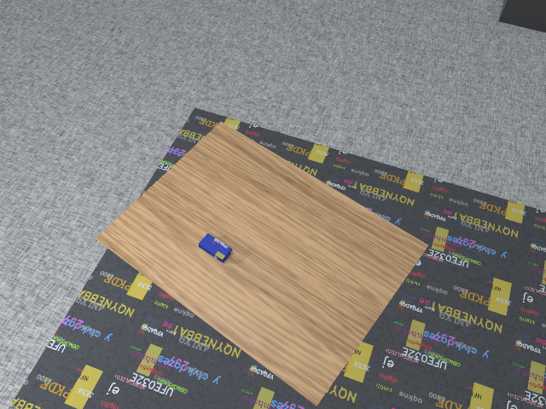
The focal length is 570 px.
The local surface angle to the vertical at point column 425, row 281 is 90°.
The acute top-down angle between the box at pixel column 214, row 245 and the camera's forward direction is 55°.
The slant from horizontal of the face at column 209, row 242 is 0°.
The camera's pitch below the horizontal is 57°.
